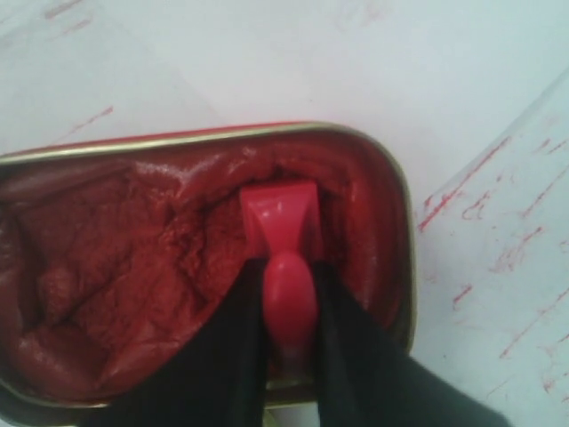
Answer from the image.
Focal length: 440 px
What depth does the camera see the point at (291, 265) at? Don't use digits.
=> Ninety-three millimetres
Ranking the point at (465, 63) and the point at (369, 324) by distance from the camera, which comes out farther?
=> The point at (465, 63)
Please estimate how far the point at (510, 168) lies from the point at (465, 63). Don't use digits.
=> Thirty millimetres
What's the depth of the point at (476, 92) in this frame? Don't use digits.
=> One hundred ten millimetres
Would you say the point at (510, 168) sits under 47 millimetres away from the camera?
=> No
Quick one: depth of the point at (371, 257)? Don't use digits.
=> One hundred fifteen millimetres
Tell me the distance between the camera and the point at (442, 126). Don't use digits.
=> One hundred twelve millimetres
